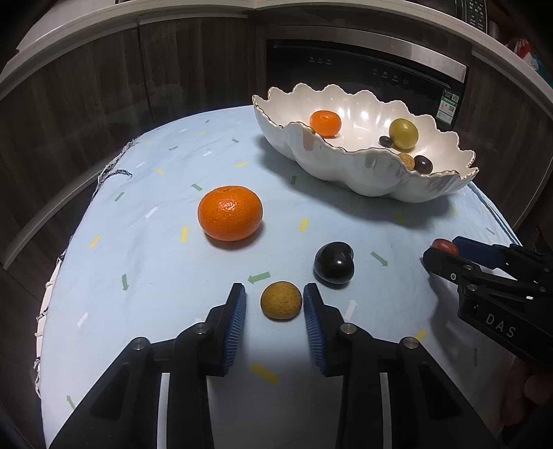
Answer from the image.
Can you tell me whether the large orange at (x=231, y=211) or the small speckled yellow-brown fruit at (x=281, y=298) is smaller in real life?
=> small speckled yellow-brown fruit
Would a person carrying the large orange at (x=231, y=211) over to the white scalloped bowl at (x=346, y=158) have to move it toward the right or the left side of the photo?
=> right
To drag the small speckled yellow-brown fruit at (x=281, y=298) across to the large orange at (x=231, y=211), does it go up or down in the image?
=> up
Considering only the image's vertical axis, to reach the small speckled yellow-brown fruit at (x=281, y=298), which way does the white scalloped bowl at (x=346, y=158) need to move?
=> down
